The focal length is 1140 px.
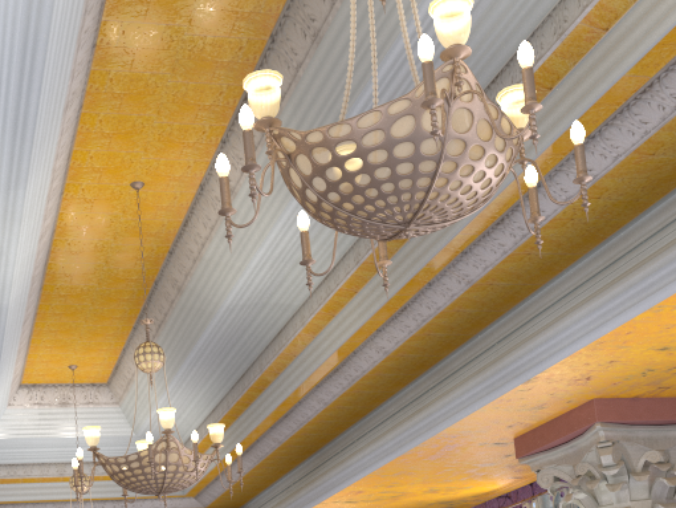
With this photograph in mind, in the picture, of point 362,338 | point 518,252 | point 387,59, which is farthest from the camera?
point 362,338

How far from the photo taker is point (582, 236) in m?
6.32

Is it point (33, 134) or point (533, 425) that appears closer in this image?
point (33, 134)

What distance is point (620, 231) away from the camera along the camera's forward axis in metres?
6.31

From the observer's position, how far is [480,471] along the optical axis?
9.33m

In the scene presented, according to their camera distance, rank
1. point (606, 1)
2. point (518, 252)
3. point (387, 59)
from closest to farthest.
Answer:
1. point (606, 1)
2. point (387, 59)
3. point (518, 252)

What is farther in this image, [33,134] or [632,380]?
[632,380]

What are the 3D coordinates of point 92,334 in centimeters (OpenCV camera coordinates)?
(-222, 70, 1032)

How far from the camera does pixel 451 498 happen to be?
10465 millimetres

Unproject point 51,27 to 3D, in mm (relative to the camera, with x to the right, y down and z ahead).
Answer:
(-1237, -947, 5165)

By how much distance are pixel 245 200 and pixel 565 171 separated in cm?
239

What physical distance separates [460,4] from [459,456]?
231 inches

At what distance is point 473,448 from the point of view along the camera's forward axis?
845 cm

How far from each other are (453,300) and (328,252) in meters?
0.96

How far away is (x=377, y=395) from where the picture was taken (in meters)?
8.91

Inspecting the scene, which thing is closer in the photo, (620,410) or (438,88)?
(438,88)

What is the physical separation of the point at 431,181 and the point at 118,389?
8716 mm

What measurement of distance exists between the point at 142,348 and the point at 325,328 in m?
1.47

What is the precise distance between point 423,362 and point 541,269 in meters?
1.70

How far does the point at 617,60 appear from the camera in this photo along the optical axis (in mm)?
5034

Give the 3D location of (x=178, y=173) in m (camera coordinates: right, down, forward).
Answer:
(-1.04, -0.51, 7.64)

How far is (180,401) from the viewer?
1084 centimetres

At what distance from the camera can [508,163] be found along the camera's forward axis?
3.48 meters
